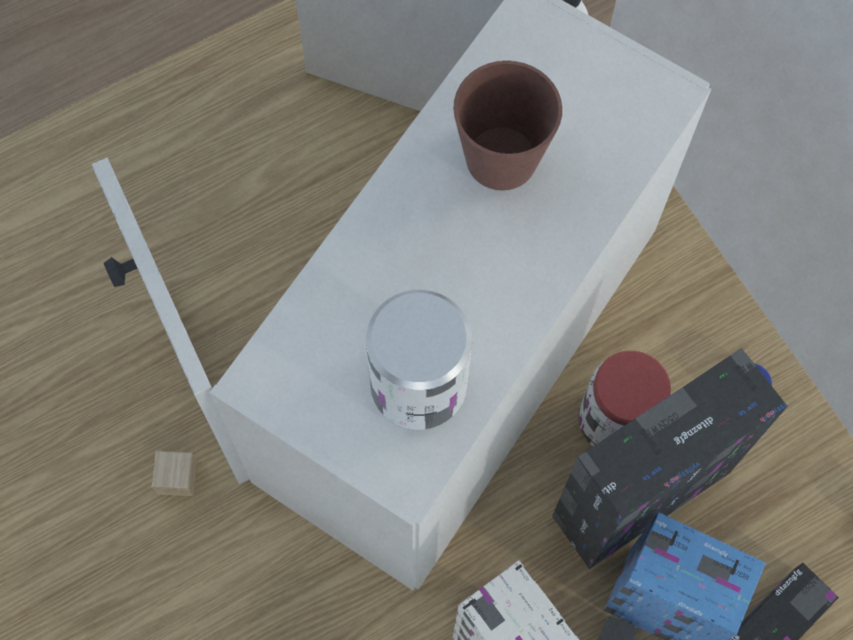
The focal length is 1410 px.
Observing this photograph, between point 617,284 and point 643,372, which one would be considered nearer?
point 643,372

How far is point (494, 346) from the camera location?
3.575 ft

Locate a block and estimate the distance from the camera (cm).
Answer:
[174,473], 131.8 cm

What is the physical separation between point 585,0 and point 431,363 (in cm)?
167.1

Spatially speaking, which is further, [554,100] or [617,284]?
[617,284]

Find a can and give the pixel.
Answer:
[418,358]

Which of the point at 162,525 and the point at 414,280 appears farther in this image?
the point at 162,525

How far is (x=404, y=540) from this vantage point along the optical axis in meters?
1.115

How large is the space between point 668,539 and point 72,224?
68.6cm

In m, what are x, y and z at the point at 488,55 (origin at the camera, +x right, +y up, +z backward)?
(0.052, 0.222, -1.178)

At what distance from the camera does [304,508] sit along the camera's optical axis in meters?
1.284

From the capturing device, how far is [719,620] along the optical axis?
115.1cm

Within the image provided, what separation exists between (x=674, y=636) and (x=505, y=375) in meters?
0.347

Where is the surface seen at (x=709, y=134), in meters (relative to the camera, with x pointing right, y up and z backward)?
(0.393, 0.257, -1.953)

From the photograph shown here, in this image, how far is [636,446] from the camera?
113.2 centimetres

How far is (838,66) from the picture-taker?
156.8 cm

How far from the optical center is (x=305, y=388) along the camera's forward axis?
3.533 feet

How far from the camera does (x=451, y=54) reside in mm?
1357

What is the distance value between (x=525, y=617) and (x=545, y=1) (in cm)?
51.4
